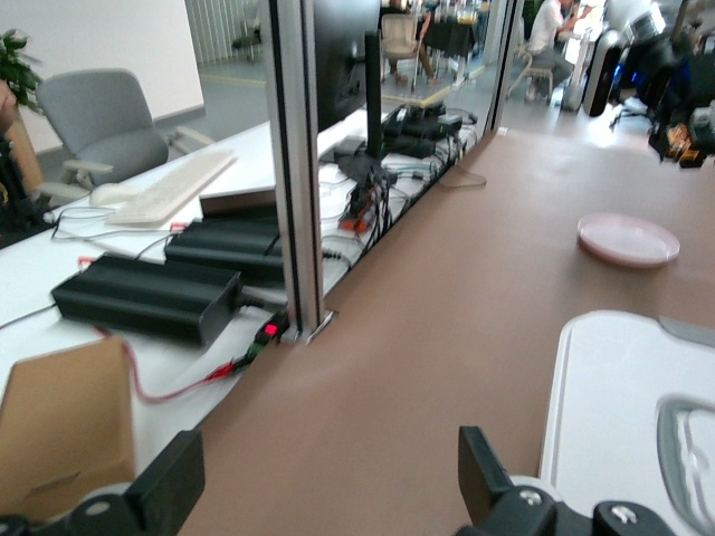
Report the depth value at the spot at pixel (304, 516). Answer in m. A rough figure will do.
0.42 meters

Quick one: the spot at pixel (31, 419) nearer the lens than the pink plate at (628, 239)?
Yes

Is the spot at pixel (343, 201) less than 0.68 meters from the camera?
No

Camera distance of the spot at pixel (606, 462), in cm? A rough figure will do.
45 centimeters

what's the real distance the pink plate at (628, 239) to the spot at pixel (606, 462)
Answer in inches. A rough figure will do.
22 inches

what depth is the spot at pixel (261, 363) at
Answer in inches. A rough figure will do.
23 inches

